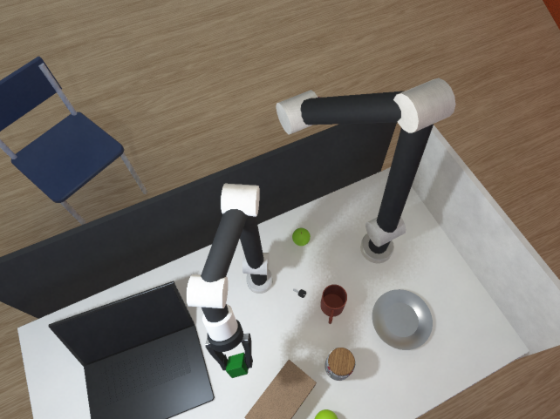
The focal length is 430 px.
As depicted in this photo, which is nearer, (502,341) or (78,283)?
(502,341)

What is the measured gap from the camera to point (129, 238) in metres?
1.456

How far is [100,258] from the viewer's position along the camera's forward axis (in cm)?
148.2

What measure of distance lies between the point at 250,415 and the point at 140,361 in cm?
39.7

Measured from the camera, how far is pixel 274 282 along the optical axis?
1.488 m

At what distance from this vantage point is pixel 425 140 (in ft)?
3.159

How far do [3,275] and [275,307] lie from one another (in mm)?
835

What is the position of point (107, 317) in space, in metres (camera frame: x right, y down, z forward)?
(-0.503, 0.316, 1.278)

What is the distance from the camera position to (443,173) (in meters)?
1.409

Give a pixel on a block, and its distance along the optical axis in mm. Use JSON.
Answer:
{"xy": [236, 365], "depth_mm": 1051}

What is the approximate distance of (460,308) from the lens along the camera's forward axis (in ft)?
4.677

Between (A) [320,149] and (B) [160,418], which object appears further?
(A) [320,149]

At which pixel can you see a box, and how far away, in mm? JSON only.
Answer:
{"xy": [280, 401], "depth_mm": 1247}

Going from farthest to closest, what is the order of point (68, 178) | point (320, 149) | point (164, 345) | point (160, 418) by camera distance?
point (68, 178) → point (320, 149) → point (164, 345) → point (160, 418)

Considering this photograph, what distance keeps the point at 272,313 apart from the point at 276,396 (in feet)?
0.895

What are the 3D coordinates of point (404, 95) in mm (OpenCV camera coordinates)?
(259, -238, 873)

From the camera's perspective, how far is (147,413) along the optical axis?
4.271ft

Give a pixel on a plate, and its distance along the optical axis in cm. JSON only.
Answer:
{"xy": [402, 320], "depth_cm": 141.1}

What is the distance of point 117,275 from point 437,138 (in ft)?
4.100

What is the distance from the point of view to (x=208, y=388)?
1.328m

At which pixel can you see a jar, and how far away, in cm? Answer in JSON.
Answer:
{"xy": [339, 363], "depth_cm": 125.3}
